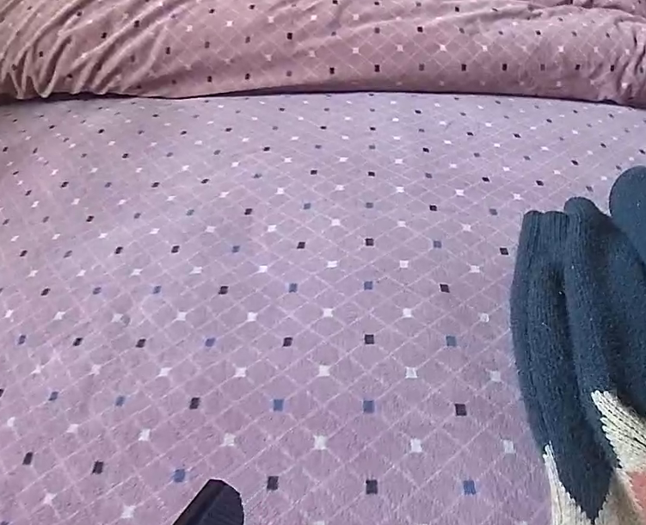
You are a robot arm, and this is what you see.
Find the bed and give the pixel. Not visible? Then just say 'n/a'.
[198, 318]
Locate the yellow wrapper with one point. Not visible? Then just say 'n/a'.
n/a
Can you tell how far the spot at [342, 438] is from the camera? Reply in plain English.
The range from the camera to the spot at [342, 438] is 281 millimeters.
Is the spot at [1, 387] further back in the scene than the spot at [303, 194]? Return a boolean.
false
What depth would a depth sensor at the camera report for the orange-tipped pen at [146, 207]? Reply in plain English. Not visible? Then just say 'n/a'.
n/a
